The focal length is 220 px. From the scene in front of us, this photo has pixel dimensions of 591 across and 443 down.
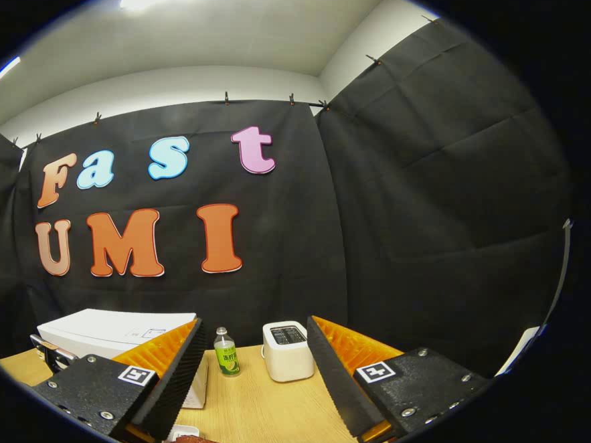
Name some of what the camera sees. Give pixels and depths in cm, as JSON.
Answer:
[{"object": "bottle", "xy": [225, 354], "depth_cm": 47.5}]

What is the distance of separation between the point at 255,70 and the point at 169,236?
2.083 metres

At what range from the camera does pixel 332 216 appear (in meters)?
0.980

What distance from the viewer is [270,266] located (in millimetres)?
841

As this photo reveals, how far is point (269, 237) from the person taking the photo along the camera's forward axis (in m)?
0.864

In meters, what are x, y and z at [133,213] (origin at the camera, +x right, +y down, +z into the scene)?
(-0.648, -0.043, 0.685)

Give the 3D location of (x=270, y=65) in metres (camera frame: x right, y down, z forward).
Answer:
(-0.160, -1.943, 1.751)

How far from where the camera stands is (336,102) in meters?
1.024

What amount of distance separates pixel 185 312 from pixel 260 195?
63.0 cm

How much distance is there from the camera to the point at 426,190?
636 mm

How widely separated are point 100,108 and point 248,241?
69.04 inches

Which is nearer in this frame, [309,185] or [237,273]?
[237,273]

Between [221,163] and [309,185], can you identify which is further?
[309,185]

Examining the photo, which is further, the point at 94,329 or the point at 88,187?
the point at 88,187

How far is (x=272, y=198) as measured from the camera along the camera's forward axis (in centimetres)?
90.3

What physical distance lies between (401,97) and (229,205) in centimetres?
89.1

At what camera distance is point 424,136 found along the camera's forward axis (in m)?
0.611

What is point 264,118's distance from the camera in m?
0.996
